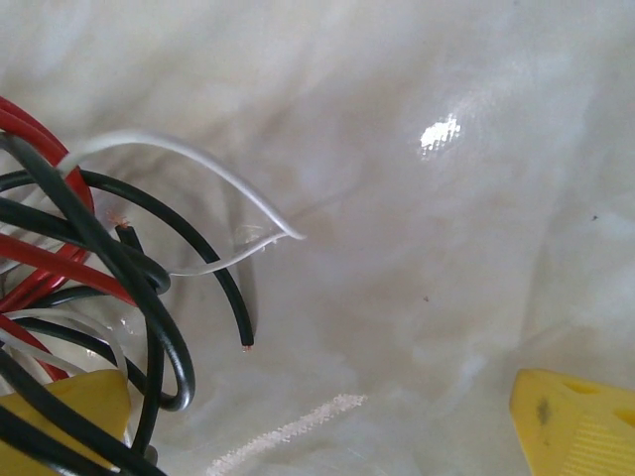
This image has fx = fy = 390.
Going straight from the surface at column 22, row 454 to the surface at column 215, row 48 covers 8.7 centimeters.
Measured from the camera, the farther of the surface at column 203, row 90 and the surface at column 22, row 454 is the surface at column 203, row 90.
The distance between the lens and the surface at column 149, row 184 is 9.7 centimeters.
The distance from the camera to the surface at column 384, row 324 is 9.8 centimeters.
Measured point to point, the surface at column 384, row 324 and the surface at column 545, row 168 are 5.2 centimeters apart.
The surface at column 545, row 168 lies at roughly 8.8 centimeters from the camera.
Going straight from the surface at column 149, row 184 to the surface at column 203, row 90 covers 2.7 centimeters.
The surface at column 215, row 48 has a depth from the camera of 8.9 centimeters.
